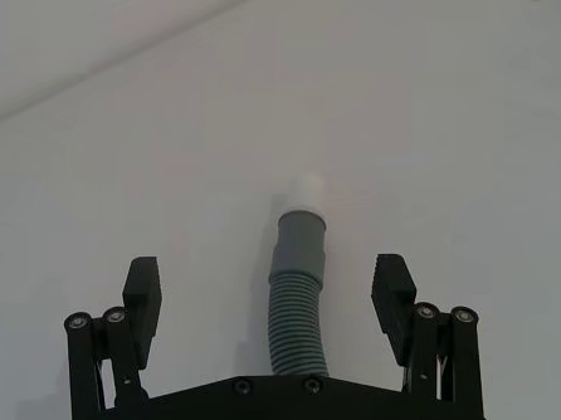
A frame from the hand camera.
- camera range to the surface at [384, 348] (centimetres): 21.2
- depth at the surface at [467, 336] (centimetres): 14.0
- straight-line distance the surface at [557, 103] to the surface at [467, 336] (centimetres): 22.4
